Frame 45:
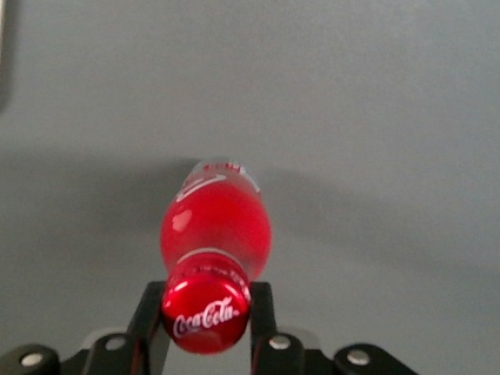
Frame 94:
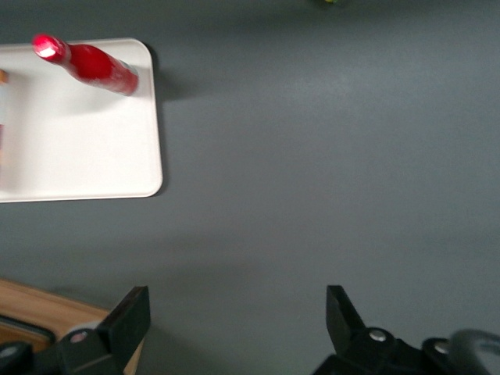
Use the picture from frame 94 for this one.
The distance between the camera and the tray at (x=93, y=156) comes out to 0.539 m.
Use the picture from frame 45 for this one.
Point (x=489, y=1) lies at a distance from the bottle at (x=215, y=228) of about 0.321 m.
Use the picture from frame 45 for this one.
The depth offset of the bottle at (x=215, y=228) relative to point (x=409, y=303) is -0.247 m.
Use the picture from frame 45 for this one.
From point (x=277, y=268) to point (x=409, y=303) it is 0.126 m.
